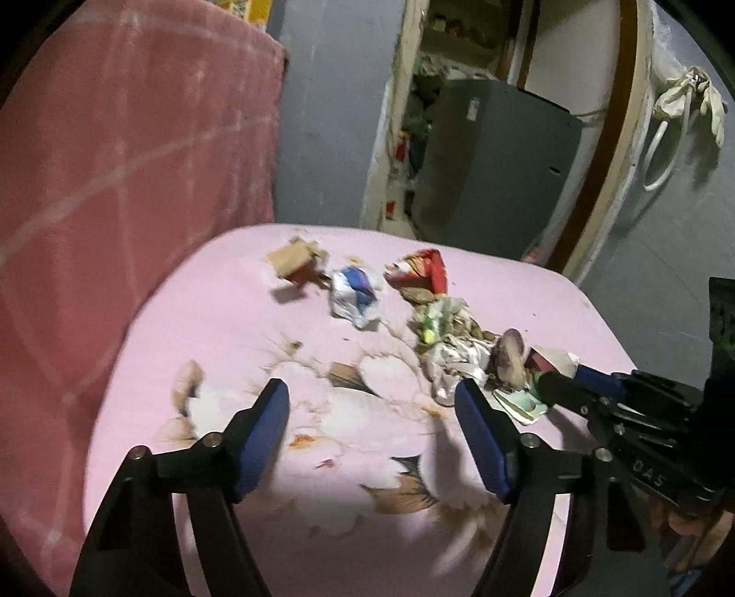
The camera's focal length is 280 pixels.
Tell me the distance between the camera and the point at (199,350). Measure in inches. Leave out the unit.
Answer:
5.5
Tell me the distance between the camera and the point at (258,466). Measure in inches. Leave out the unit.
Answer:
2.9
Tell me the distance between the camera and the point at (145,417). Measure in inches. Leave out the unit.
Answer:
4.0
Tell me the distance between the camera and the point at (233,137). Measure in inches. Leave out the unit.
Answer:
10.3
Tell me the distance between the camera and the point at (341,339). Measure in inches. Leave out the unit.
Answer:
6.8
Tell me the distance between the camera and the point at (281,99). Measure in inches. Leave out the unit.
Answer:
16.7
